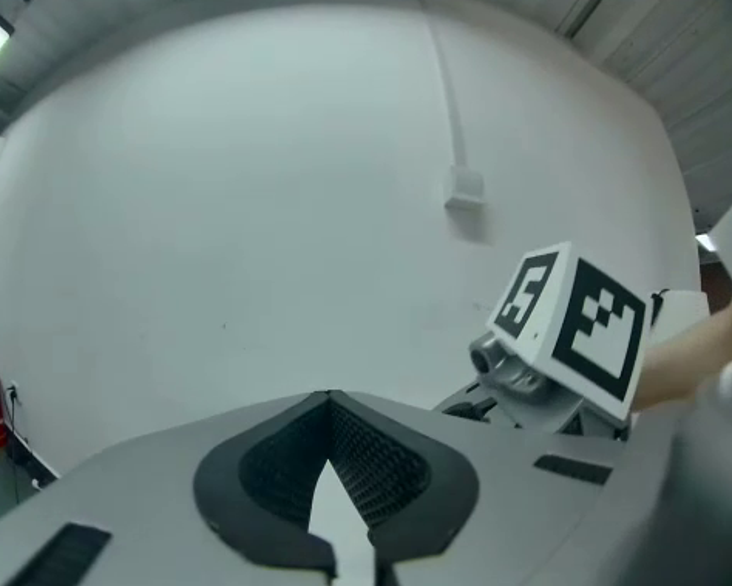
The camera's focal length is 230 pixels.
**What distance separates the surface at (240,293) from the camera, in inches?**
18.4 in

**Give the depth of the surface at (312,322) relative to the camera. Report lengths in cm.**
48.4 cm

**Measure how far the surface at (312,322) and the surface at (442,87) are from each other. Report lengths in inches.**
29.3 in

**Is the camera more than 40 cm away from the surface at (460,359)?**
yes

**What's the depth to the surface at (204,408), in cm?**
44.5 cm

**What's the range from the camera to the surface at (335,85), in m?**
0.500 m

